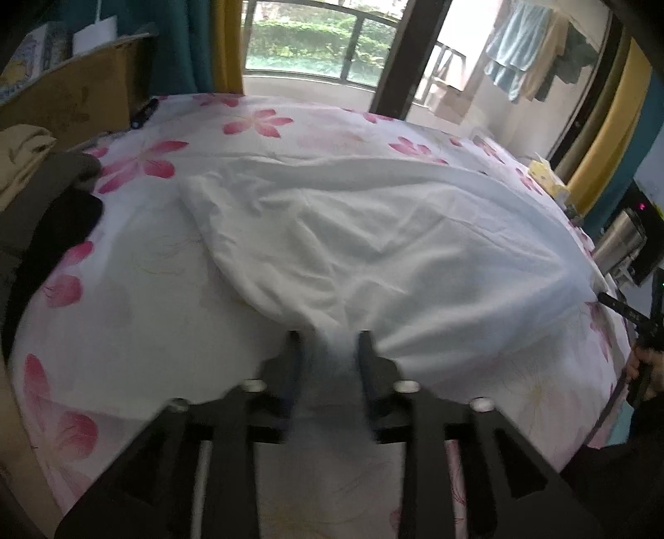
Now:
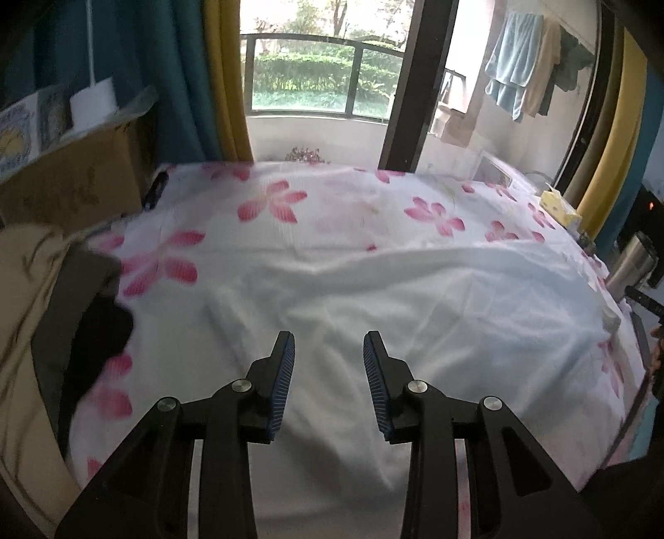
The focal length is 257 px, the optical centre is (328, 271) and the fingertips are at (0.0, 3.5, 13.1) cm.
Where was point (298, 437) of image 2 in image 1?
[264, 314]
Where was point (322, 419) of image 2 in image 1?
[290, 287]
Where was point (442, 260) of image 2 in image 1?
[425, 175]
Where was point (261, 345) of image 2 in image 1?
[230, 223]
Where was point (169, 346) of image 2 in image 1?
[134, 229]
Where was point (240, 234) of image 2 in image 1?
[222, 143]
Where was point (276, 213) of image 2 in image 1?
[260, 131]
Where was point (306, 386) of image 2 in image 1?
[273, 258]
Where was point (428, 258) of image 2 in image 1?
[410, 170]
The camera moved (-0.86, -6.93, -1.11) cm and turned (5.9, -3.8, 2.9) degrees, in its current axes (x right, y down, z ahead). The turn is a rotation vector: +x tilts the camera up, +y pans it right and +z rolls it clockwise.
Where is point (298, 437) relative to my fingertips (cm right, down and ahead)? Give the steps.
Same point in image 1: (264, 314)
Lens distortion: too large to triangulate
Depth by eye ≈ 14.4 cm
Right of the camera ≈ -2.0 cm
Down from the camera ≈ 11.1 cm
Offset = (right, down, depth) - fingertips = (-2.0, 11.1, 14.4) - (0.0, 3.5, 13.1) = (-2.0, 7.6, 1.3) cm
Would the fingertips close on that exact spot? no
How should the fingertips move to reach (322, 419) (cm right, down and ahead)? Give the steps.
Same point in image 1: (290, 287)
Lens distortion: too large to triangulate
Depth by eye ≈ 15.5 cm
Right of the camera ≈ -0.4 cm
Down from the camera ≈ 10.1 cm
Offset = (right, down, depth) - fingertips = (-0.4, 10.1, 15.5) - (0.0, 3.5, 13.1) = (-0.4, 6.6, 2.4) cm
Would the fingertips close on that exact spot? no
